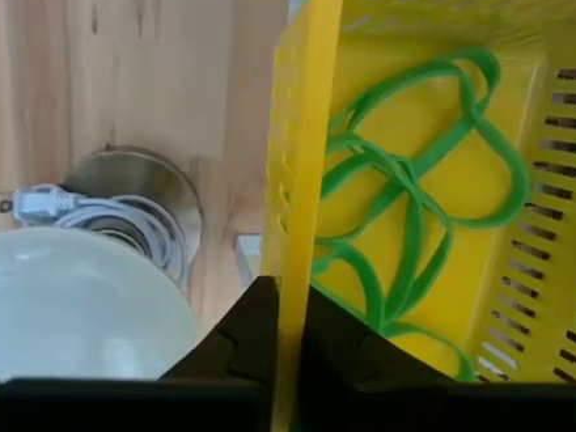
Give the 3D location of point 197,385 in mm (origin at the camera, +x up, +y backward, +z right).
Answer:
(-14, -34, -8)

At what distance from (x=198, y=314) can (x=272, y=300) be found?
244mm

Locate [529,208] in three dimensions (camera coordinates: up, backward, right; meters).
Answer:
(0.004, -0.233, 0.122)

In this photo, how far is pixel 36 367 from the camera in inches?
4.67

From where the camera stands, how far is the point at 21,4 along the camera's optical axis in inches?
9.10

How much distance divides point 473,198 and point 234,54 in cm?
16.3

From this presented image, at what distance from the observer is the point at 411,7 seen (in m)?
0.17

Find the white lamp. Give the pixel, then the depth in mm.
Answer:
(43, 309), 117 mm

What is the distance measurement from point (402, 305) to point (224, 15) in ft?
0.65

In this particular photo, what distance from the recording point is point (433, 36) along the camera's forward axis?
19.6cm

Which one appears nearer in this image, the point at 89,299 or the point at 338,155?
the point at 89,299

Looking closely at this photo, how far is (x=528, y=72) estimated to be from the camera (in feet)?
0.73

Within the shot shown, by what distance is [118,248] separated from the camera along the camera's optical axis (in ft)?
0.40

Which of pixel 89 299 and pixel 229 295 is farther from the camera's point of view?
pixel 229 295

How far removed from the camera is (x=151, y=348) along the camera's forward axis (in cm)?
12.7

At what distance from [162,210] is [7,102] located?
4.57 inches

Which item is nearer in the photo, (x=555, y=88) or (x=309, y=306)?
(x=309, y=306)

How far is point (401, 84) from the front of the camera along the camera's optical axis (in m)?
0.20

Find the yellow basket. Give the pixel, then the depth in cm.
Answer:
(435, 139), 21.6 cm
